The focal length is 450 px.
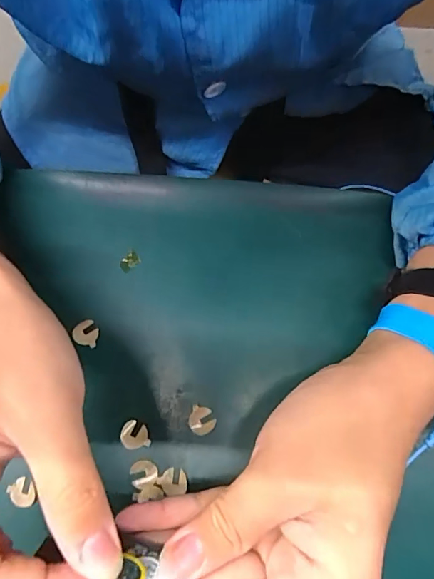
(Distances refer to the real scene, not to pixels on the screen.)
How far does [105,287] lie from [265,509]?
19.2 cm

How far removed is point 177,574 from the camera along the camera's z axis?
17.6 cm

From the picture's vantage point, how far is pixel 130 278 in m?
0.323

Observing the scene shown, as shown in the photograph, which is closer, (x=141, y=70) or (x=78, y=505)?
(x=78, y=505)

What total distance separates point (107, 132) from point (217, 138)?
0.126 meters

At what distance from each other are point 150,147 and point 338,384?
403 mm

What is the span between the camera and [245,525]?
0.181 meters

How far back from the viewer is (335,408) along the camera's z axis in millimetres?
184

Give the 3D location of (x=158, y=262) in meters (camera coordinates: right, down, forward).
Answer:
(-0.043, -0.020, 0.328)

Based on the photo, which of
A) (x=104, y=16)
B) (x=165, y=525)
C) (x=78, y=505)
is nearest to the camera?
(x=78, y=505)

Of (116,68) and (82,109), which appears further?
(82,109)

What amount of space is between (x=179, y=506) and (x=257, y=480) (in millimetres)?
53

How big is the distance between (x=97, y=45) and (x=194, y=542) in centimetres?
31.2

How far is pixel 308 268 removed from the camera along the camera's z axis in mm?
325

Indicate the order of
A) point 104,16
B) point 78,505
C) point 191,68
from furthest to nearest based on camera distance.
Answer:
point 191,68
point 104,16
point 78,505

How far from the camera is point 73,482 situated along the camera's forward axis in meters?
0.168

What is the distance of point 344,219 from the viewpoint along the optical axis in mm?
329

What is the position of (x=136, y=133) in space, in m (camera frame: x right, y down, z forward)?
(-0.090, -0.174, 0.500)

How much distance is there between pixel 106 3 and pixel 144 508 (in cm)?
28.0

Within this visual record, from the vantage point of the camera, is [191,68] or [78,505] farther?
[191,68]

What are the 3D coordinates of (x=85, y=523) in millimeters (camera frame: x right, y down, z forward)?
(-49, 87, 168)

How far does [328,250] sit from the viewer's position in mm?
326

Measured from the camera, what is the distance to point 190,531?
18.6cm
